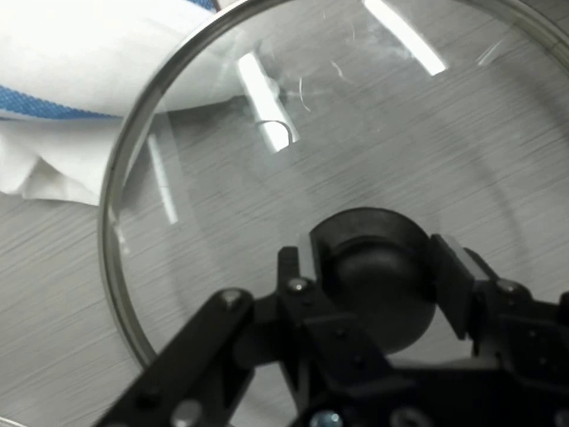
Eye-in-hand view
Please determine whether the spot at (540, 389) is closer to the camera than the spot at (329, 101). Return a boolean.
true
Need depth of the spot at (8, 269) from the camera. Give it in cm.
28.1
Next: the knob at (378, 290) or the spot at (559, 130), which is closer to the camera?
knob at (378, 290)
The spot at (169, 244) is how far from the camera? Give it in cm.
26.8
